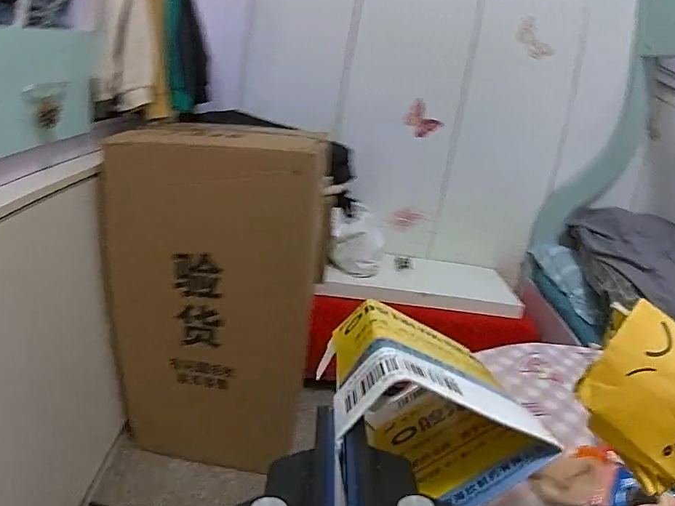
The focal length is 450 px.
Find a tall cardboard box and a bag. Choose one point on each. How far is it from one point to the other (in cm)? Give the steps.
Tall cardboard box: at (211, 213), depth ~ 81.0 cm
Bag: at (356, 239), depth ~ 133.2 cm
Difference across the image ~ 30.0 cm
Depth difference = 133.2 - 81.0 = 52.2 cm
Distance = sqrt(difference across the image**2 + depth difference**2) = sqrt(30.0**2 + 52.2**2) = 60.2 cm
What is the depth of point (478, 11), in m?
1.185
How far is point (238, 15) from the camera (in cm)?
116.7
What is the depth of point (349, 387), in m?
0.120
